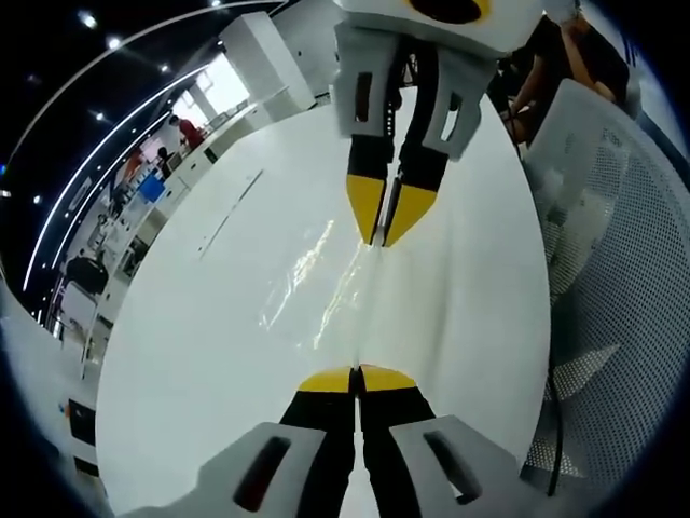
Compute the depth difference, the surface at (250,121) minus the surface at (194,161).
The surface at (250,121) is farther by 73.6 cm.
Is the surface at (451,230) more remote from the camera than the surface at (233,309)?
nope
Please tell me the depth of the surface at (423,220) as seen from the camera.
26.3 cm, roughly.
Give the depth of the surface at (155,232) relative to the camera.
About 217.1 cm from the camera.
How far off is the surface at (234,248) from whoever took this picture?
Roughly 38.3 cm.
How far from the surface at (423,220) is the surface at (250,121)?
Around 338.4 cm, point to point.
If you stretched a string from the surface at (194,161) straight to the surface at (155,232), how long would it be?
117.6 cm
